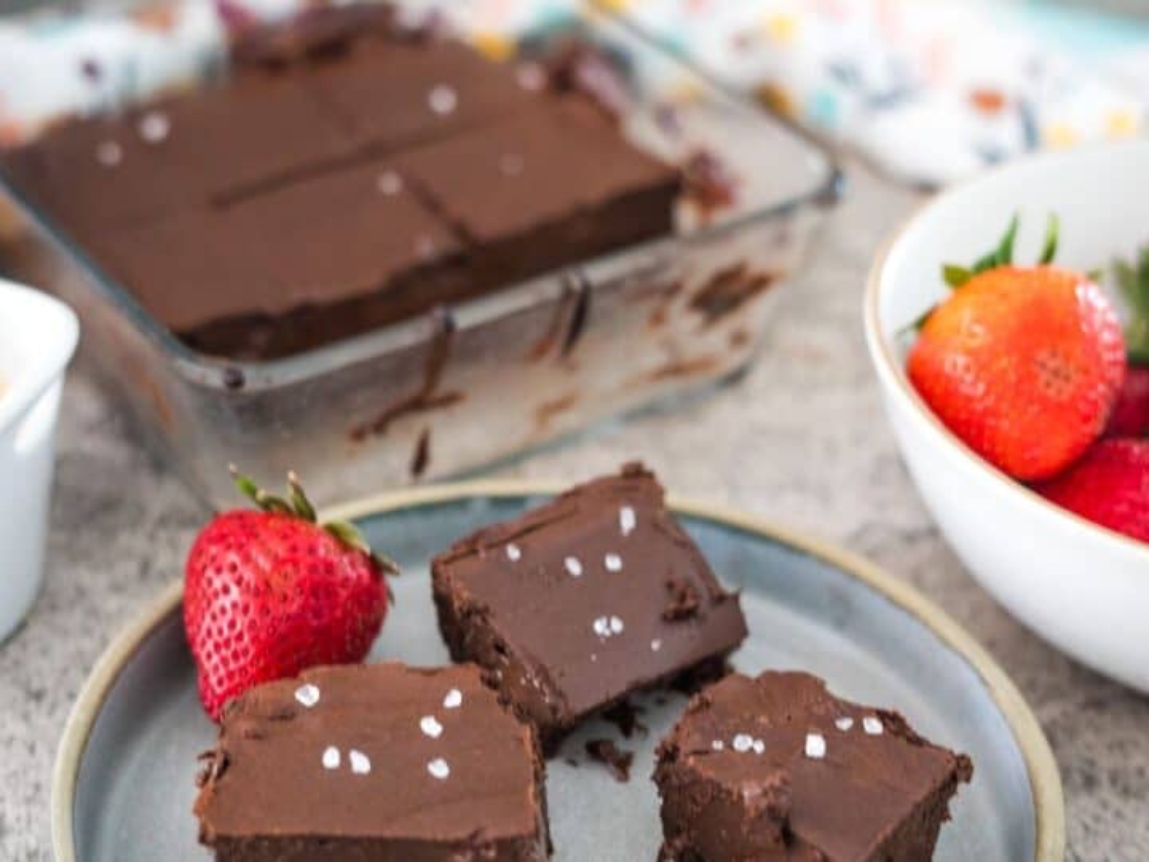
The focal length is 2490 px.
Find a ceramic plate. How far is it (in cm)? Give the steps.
Position in the image: (588, 803)
Endpoints: (69, 723), (1010, 684)
Span in pixels = sqrt((1010 - 69)^2 + (723 - 684)^2) = 942 px
Real span: about 16.8 cm
Depth = focal length * real span / span in pixels = 2490 * 16.8 / 942 = 44.4 cm
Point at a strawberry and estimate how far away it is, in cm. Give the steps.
Position in the image: (1022, 359)
Endpoints: (1012, 222), (1047, 474)
Span in pixels = sqrt((1047 - 1012)^2 + (474 - 222)^2) = 254 px
Real span: about 4.7 cm
Depth = focal length * real span / span in pixels = 2490 * 4.7 / 254 = 46.1 cm
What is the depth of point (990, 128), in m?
0.620
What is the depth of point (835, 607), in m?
0.466
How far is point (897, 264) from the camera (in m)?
0.488
